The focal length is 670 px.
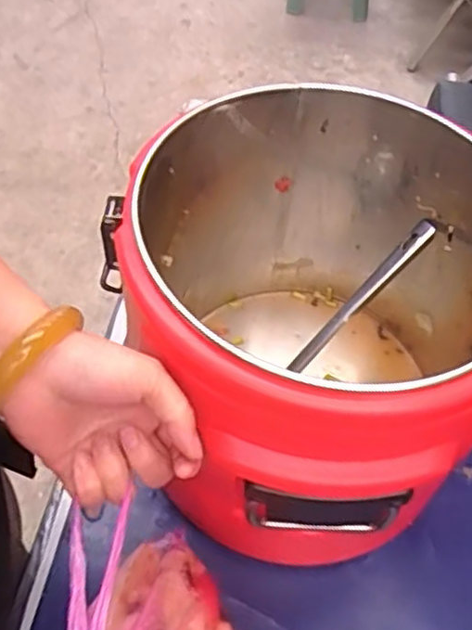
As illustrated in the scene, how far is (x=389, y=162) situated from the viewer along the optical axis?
56.2 centimetres

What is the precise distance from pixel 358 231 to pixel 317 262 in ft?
0.206

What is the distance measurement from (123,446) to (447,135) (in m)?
0.335

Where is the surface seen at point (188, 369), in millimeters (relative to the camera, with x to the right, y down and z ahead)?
(-27, 31, 393)

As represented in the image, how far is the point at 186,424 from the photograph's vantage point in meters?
0.390

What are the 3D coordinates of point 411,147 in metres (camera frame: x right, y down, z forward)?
(0.144, -0.137, 0.535)

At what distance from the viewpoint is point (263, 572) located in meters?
0.592

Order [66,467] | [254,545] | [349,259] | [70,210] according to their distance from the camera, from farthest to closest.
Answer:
[70,210]
[349,259]
[254,545]
[66,467]

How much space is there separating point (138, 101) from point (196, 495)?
1.828 metres

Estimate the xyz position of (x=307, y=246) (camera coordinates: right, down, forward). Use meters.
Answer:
(0.072, -0.069, 0.669)

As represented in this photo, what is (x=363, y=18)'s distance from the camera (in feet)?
8.308

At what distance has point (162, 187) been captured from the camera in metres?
0.509

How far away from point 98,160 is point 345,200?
150.9 centimetres

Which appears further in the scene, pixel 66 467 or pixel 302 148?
pixel 302 148

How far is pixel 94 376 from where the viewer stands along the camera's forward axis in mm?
372

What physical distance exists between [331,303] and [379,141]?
0.218m

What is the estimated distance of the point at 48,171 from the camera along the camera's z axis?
1899 mm

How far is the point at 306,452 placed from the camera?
0.400 m

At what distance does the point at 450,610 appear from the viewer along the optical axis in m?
0.573

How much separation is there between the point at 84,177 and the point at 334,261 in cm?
140.8

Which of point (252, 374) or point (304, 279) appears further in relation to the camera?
point (304, 279)

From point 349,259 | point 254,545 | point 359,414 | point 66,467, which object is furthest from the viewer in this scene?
point 349,259

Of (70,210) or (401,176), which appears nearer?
(401,176)
